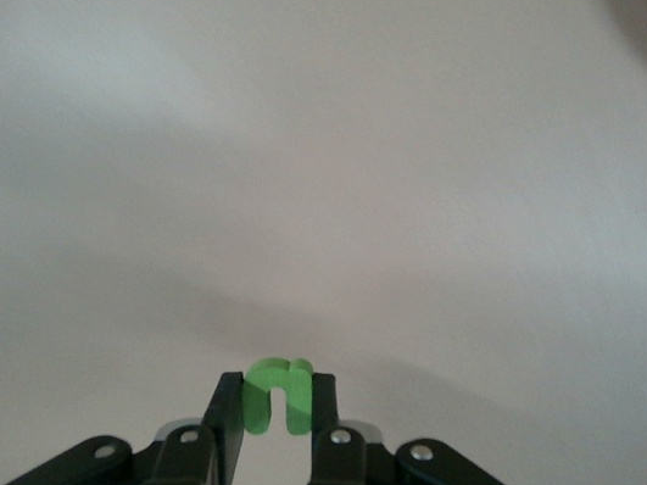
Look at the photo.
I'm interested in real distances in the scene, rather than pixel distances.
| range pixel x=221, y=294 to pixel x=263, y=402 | 85 mm |
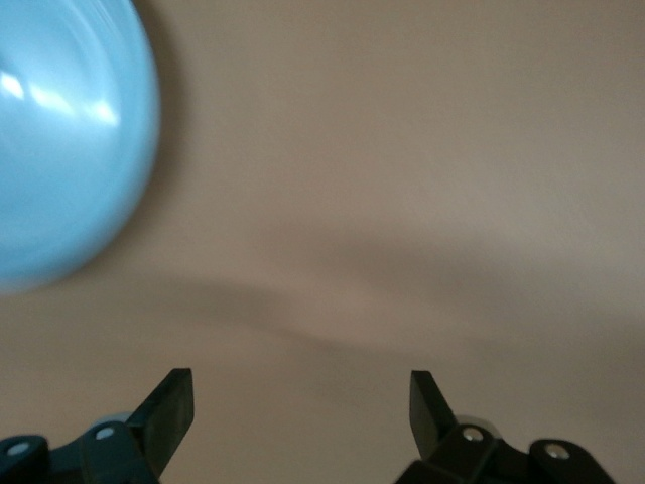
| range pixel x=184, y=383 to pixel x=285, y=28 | 187 mm |
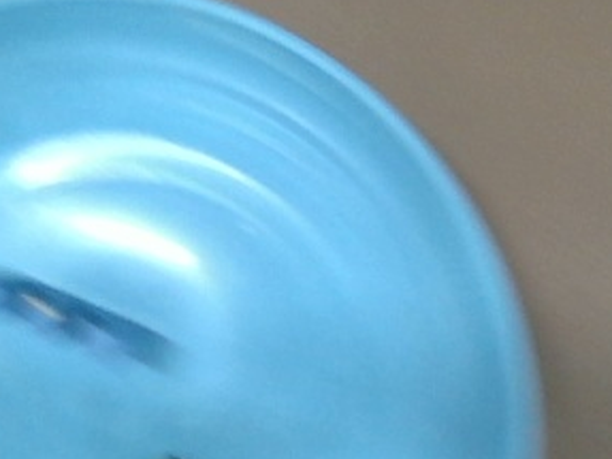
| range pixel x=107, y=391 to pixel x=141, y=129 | 63 mm |
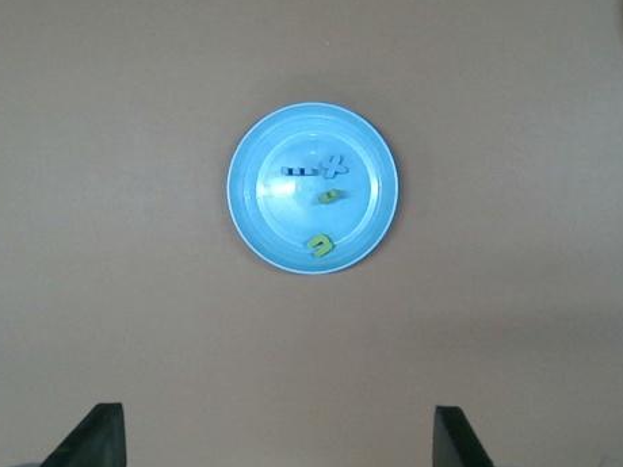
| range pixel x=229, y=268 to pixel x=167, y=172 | 142 mm |
